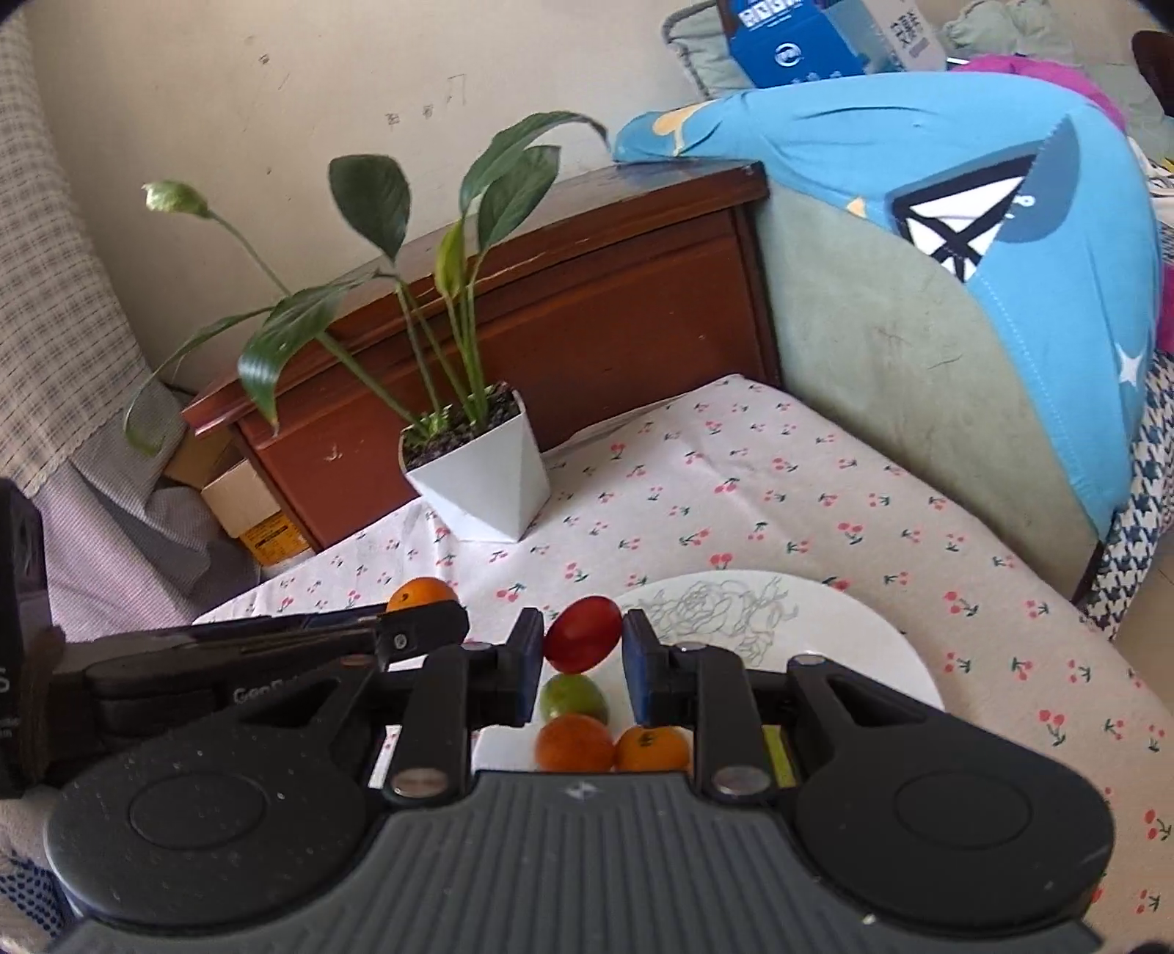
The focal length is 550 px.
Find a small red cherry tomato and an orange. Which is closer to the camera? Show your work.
Small red cherry tomato: at (585, 630), depth ~ 13.9 cm
Orange: at (572, 743), depth ~ 19.2 cm
Comparison: 13.9 < 19.2
Closer: small red cherry tomato
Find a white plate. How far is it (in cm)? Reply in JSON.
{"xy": [772, 617], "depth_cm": 24.6}
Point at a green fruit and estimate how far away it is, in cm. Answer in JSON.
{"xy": [569, 693], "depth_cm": 22.6}
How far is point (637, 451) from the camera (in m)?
0.421
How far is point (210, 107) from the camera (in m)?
0.502
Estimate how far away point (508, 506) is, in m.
0.370
